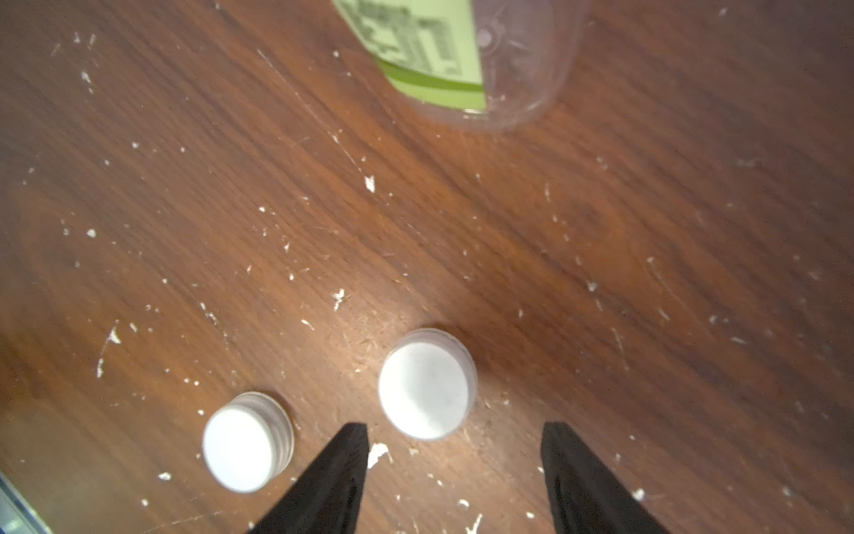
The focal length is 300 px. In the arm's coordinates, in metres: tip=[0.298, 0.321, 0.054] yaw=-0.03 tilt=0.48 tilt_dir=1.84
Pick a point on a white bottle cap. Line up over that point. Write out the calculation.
White bottle cap: pixel (428, 375)
Spot straight below the gripper: (451, 408)
Gap right in the picture ≈ -0.009 m
Gap up in the picture ≈ 0.012 m
Picture right, in the arm's axes = (cos(yaw), sin(yaw)) = (cos(-0.03), sin(-0.03)) = (1.000, -0.030)
Picture up, in the arm's axes = (-sin(yaw), cos(yaw)) = (0.030, 1.000)
Move = gap right · picture right + gap up · picture up = -0.009 · (1.000, -0.030) + 0.012 · (0.030, 1.000) = (-0.009, 0.012) m
Target = tip + move = (0.298, 0.321) + (-0.009, 0.012) = (0.289, 0.333) m
Length of the move = √((-0.009)² + 0.012²) = 0.015 m
Lined up before moving (within 0.02 m)? 0.015 < 0.02, so yes
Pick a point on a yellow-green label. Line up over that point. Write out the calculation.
Yellow-green label: pixel (416, 36)
Spot straight below the gripper: (451, 408)
Gap right in the picture ≈ -0.003 m
Gap up in the picture ≈ 0.099 m
Picture right, in the arm's axes = (cos(yaw), sin(yaw)) = (cos(-0.03), sin(-0.03)) = (1.000, -0.030)
Picture up, in the arm's axes = (-sin(yaw), cos(yaw)) = (0.030, 1.000)
Move = gap right · picture right + gap up · picture up = -0.003 · (1.000, -0.030) + 0.099 · (0.030, 1.000) = (0.000, 0.099) m
Target = tip + move = (0.298, 0.321) + (0.000, 0.099) = (0.298, 0.420) m
Length of the move = √(0.000² + 0.099²) = 0.099 m
Lined up before moving (within 0.02 m)? 0.099 ≥ 0.02, so no
